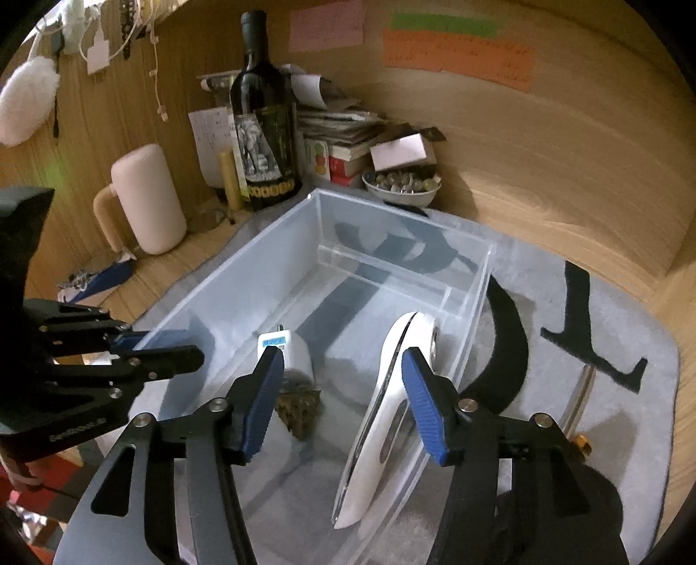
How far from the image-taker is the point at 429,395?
0.082 meters

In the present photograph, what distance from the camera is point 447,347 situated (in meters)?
0.203

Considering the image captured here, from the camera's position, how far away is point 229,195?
1.257 ft

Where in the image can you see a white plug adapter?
[287, 354]

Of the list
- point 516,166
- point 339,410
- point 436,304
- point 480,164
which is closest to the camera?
point 339,410

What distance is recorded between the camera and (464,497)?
0.042 meters

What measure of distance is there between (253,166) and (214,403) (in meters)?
0.287

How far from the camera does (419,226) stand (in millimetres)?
201

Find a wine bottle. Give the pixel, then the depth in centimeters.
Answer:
(263, 122), 24.7 centimeters

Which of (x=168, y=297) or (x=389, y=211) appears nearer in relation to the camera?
(x=389, y=211)

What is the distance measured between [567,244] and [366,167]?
32.0 cm

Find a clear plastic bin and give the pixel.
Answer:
(270,235)

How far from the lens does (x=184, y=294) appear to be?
25.6 cm

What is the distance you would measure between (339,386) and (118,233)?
1.182 feet

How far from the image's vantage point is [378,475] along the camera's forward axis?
123 millimetres

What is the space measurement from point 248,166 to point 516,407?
368mm

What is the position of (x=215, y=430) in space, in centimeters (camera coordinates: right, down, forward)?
(-3.6, 4.0, 6.3)

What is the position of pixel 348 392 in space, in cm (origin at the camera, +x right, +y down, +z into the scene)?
(0.5, 7.4, 18.2)

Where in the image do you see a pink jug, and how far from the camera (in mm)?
(146, 200), 269 mm

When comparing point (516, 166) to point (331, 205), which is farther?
point (516, 166)

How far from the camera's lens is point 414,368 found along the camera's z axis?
0.101m
